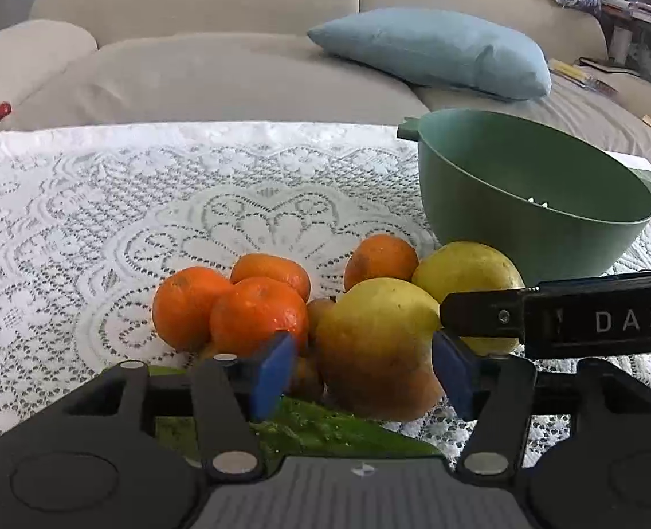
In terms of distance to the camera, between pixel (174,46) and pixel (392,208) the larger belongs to pixel (174,46).
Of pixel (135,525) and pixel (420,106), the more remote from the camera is pixel (420,106).
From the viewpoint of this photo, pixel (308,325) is 0.193 meters away.
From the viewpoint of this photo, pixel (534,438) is 0.193 meters away.
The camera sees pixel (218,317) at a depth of 0.179 meters.
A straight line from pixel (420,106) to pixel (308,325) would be 0.576 meters long.
